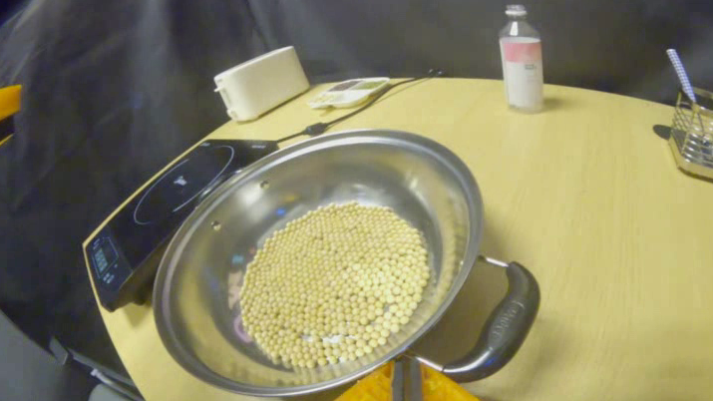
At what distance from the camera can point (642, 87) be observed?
15.30 inches

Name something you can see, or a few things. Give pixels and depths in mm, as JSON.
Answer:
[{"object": "small dish", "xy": [346, 92], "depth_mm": 695}, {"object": "pot", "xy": [326, 178], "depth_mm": 337}, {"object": "induction cooktop", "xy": [166, 202], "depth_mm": 421}, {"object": "table", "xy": [645, 268], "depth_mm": 177}]

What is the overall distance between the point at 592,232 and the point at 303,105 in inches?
27.29

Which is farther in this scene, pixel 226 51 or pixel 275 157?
pixel 226 51

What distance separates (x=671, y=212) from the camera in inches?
8.05

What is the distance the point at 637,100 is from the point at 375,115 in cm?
50.9

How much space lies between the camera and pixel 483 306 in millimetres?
212

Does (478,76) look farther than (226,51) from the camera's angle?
No

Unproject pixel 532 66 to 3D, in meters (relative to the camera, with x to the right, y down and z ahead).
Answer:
(0.244, -0.234, 0.383)

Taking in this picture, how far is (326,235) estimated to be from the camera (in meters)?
0.31

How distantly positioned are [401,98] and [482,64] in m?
0.20

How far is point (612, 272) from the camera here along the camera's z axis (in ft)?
0.62

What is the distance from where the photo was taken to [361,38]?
0.73m

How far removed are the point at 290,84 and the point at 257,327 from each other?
732 mm

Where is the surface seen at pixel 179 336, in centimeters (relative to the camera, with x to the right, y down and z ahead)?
(-14.2, 11.1, 20.1)

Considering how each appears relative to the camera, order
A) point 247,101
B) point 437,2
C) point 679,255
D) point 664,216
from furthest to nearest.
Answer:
point 247,101
point 437,2
point 664,216
point 679,255

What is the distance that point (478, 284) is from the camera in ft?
0.76

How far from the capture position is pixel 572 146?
0.34 metres
